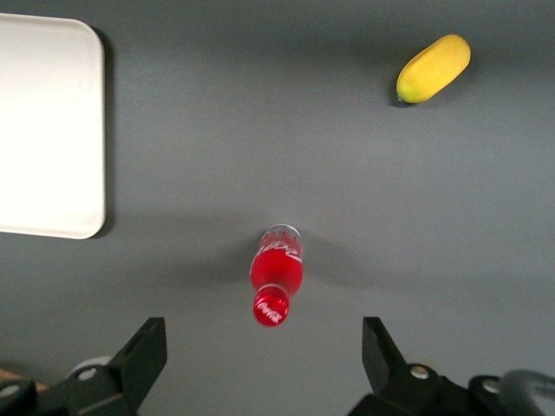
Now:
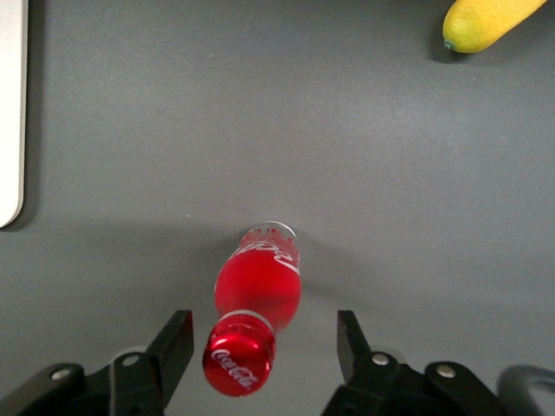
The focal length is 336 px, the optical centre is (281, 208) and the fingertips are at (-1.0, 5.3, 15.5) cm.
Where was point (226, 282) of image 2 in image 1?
[258, 269]
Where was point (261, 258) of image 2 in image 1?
[277, 254]
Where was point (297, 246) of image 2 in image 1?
[300, 241]
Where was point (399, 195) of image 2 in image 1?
[372, 202]
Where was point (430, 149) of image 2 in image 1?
[392, 169]
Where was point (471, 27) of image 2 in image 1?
[413, 89]
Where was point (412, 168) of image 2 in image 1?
[380, 183]
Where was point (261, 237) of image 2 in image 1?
[276, 238]
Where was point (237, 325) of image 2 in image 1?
[269, 291]
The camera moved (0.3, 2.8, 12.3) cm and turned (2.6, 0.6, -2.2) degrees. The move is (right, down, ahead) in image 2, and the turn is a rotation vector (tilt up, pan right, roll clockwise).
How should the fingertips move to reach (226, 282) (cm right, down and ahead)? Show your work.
Match in image 1: (258, 269)
Lens distortion: small
Without the rotation = (258, 269) rotated by (-2.6, -0.6, 2.2) degrees = (252, 284)
Parallax in x = 252 − 226 = 26 px
Pixels from centre = 252 − 281 = -29 px
Depth = (focal length × move right − pixels from centre × move ahead) ÷ parallax = (336 × 0.3 − (-29) × 12.3) ÷ 26 = (100.8 − (-356.7)) ÷ 26 = 457.5 ÷ 26 = 17.6 cm
Right of the camera = (x − centre x) × depth ÷ focal length = (226 − 281) × 17.6 ÷ 336 = -2.9 cm
Down from the camera = (y − centre y) × depth ÷ focal length = (282 − 208) × 17.6 ÷ 336 = 3.9 cm
Offset = (right, down, depth) − fingertips = (-2.9, 3.9, 17.6) − (-1.0, 5.3, 15.5) = (-1.9, -1.4, 2.1) cm
Between the fingers? no
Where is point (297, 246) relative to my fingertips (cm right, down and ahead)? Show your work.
Match in image 1: (300, 241)
Lens distortion: small
Without the rotation = (300, 241) rotated by (-2.6, -0.6, 2.2) degrees = (295, 257)
Parallax in y = 257 − 246 = 11 px
Pixels from centre = 257 − 208 = 49 px
Depth = (focal length × move down − pixels from centre × move ahead) ÷ parallax = (336 × 2.8 − 49 × 12.3) ÷ 11 = (940.8 − 602.7) ÷ 11 = 338.1 ÷ 11 = 30.7 cm
Right of the camera = (x − centre x) × depth ÷ focal length = (297 − 281) × 30.7 ÷ 336 = 1.5 cm
Down from the camera = (y − centre y) × depth ÷ focal length = (246 − 208) × 30.7 ÷ 336 = 3.5 cm
Offset = (right, down, depth) − fingertips = (1.5, 3.5, 30.7) − (-1.0, 5.3, 15.5) = (2.5, -1.8, 15.2) cm
Between the fingers? no
